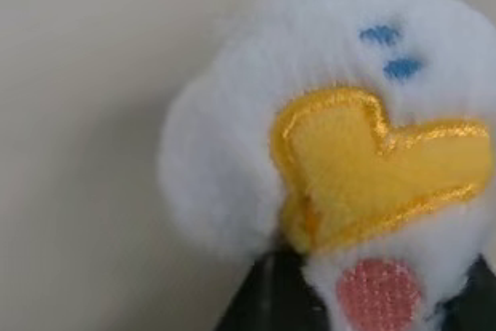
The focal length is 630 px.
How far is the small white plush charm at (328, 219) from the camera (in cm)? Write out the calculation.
Actual size ≈ 4.0 cm
Edges: (160, 164), (469, 265)
Size in the image = √((469 - 160)² + (265 - 164)²) = 325 px
Distance from the camera = focal length × actual size / size in the image = 630 × 4.0 / 325 = 7.8 cm
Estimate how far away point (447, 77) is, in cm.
7.7
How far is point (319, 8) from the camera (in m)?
0.079
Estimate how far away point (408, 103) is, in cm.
7.5
